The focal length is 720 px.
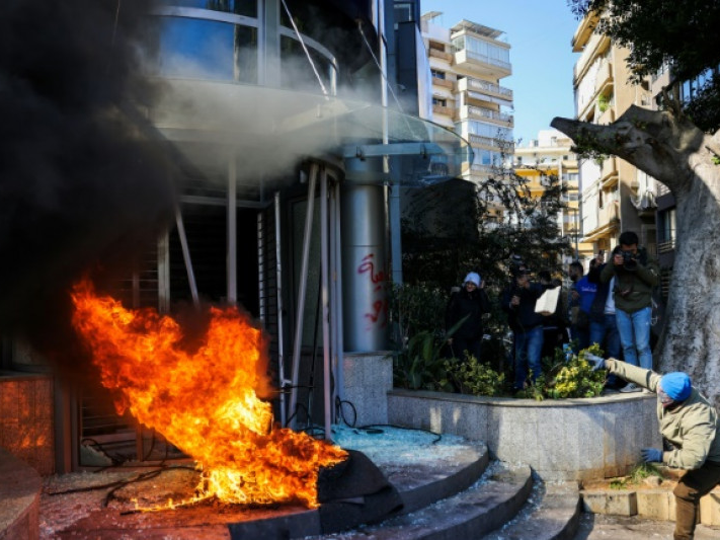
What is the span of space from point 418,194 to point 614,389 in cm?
694

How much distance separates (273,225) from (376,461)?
120 inches

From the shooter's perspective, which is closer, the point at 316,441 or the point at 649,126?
the point at 316,441

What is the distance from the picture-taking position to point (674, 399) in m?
5.77

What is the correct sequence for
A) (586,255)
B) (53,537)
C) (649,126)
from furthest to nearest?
(586,255)
(649,126)
(53,537)

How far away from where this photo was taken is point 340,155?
7.39m

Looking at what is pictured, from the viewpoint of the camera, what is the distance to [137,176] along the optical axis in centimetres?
553

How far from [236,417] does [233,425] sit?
3.4 inches

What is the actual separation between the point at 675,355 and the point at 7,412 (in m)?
7.72

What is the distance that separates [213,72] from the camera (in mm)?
8051

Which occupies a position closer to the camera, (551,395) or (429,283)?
(551,395)

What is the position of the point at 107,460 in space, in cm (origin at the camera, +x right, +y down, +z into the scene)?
(-239, 180, 676)

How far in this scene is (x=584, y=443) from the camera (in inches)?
297

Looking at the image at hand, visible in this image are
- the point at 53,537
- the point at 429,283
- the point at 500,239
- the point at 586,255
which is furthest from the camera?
the point at 586,255

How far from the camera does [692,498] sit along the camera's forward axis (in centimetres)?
581

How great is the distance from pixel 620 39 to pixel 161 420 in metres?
9.40

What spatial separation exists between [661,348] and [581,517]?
132 inches

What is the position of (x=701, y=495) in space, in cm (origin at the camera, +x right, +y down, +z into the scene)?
(274, 182, 587)

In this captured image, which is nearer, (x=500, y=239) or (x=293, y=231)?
(x=293, y=231)

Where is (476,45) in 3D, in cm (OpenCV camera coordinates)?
(1100, -2127, 6846)

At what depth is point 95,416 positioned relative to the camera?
22.5 feet

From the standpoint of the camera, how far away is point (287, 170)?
779 cm

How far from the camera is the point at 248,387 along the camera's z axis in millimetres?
5953
